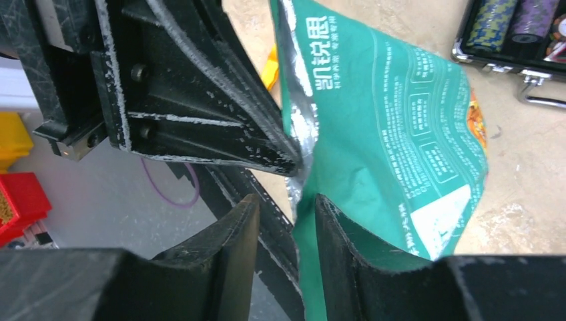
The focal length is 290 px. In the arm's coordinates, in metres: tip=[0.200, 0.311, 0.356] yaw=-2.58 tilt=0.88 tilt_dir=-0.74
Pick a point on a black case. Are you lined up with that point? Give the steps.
Black case: pixel (519, 58)
Spot straight below the gripper: (348, 185)
Offset right in the picture ≈ 0.223 m
Offset up in the picture ≈ 0.168 m
Picture right, in the arm's axes = (cos(yaw), sin(yaw)) = (cos(-2.58), sin(-2.58)) = (-0.846, -0.533)
Picture up, in the arm's axes = (-sin(yaw), cos(yaw)) = (0.533, -0.846)
Move = offset right × picture right + offset up × picture up = 0.223 × (-0.846, -0.533) + 0.168 × (0.533, -0.846) = (-0.099, -0.261) m
New position = tip + move = (0.200, 0.311) + (-0.099, -0.261) = (0.101, 0.050) m
Length of the move = √((-0.099)² + (-0.261)²) = 0.279 m
Lined up (within 0.02 m)? 0.279 ≥ 0.02, so no
